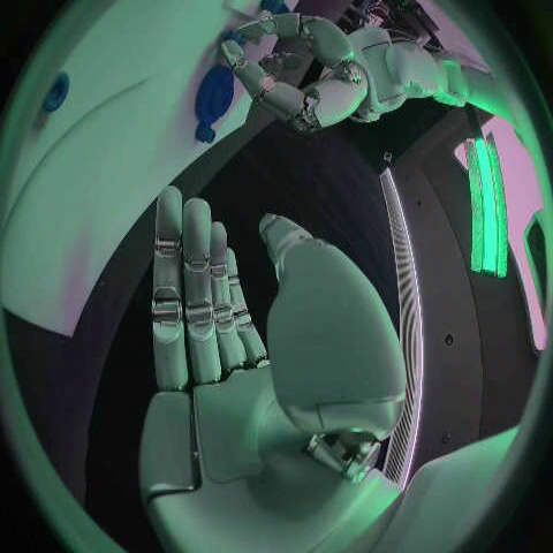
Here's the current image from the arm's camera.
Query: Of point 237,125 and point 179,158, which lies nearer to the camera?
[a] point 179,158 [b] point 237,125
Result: a
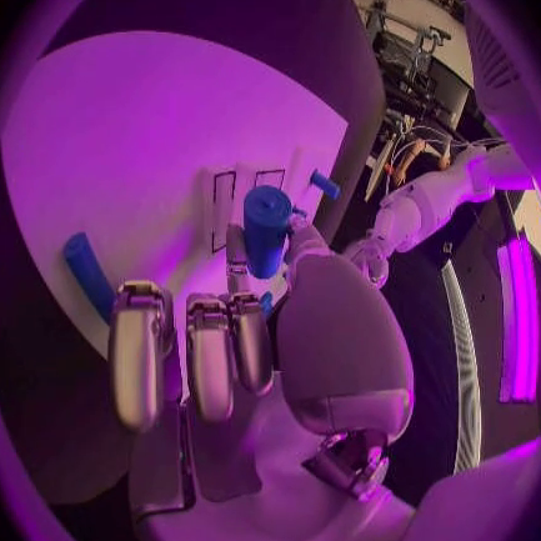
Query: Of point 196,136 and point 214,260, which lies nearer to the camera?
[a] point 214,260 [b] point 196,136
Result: b
